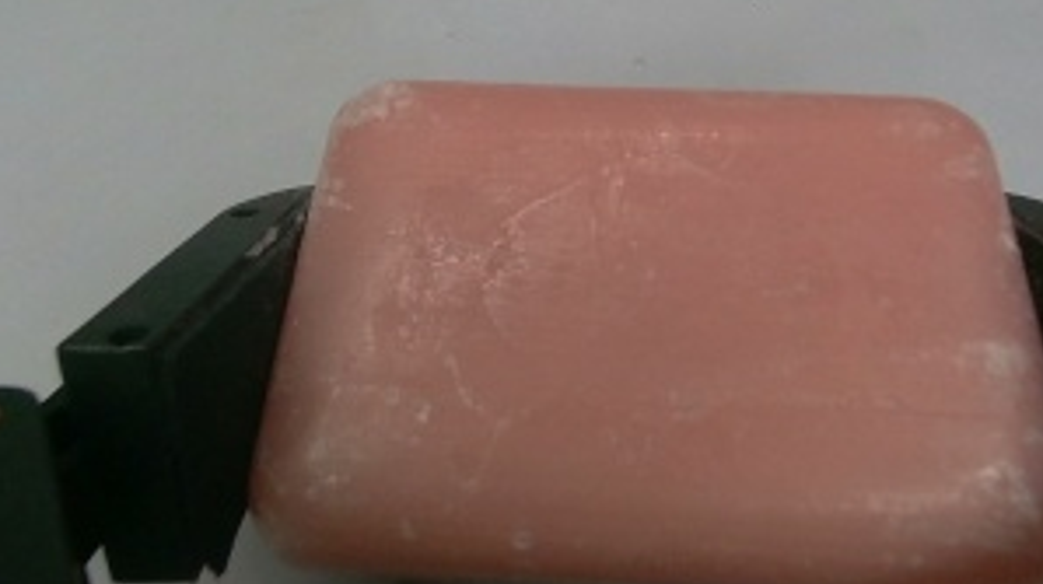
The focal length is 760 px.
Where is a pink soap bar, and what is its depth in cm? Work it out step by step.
Pixel: (663, 365)
Edges: (286, 329), (1041, 352)
Apparent size = sqrt((1041 - 286)^2 + (352 - 329)^2) = 755 px
Real size: about 7.1 cm
Depth = focal length * real size / apparent size = 760 * 7.1 / 755 = 7.1 cm
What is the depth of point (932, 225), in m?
0.074
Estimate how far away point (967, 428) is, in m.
0.065
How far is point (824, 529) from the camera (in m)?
0.062
